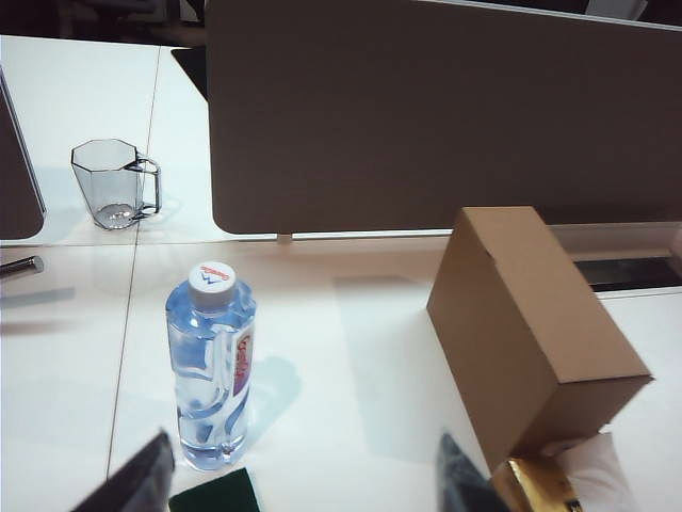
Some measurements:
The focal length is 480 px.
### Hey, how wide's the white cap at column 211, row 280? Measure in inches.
Around 1.1 in

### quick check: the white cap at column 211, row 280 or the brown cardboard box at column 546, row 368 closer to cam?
The white cap

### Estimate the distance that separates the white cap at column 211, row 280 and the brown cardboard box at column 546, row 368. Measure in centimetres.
Around 28.0 cm

